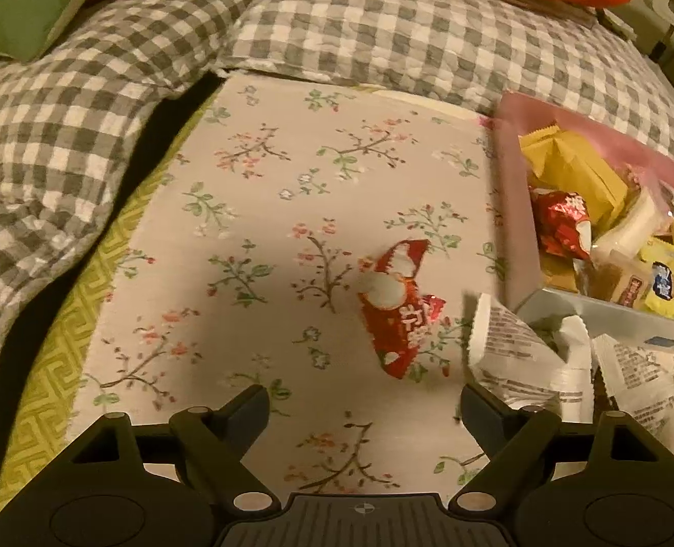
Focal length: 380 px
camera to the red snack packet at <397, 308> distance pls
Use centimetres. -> ~17.8cm
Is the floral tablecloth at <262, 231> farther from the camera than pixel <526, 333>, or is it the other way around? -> the floral tablecloth at <262, 231>
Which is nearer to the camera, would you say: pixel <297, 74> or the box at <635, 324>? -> the box at <635, 324>
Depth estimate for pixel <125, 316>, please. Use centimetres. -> ~19.7cm
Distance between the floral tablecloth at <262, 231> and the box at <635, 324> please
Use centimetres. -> ~24.1cm
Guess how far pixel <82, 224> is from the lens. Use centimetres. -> ~21.1cm
